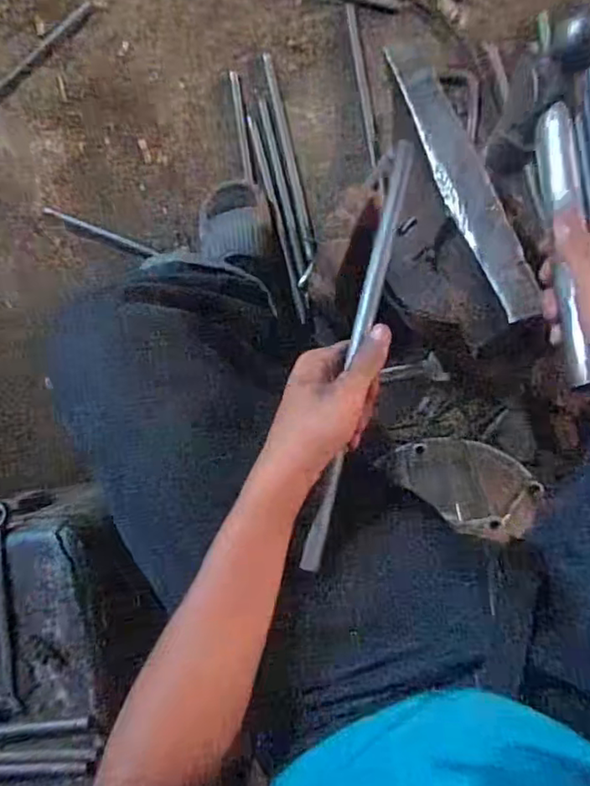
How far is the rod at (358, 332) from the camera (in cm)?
45.3
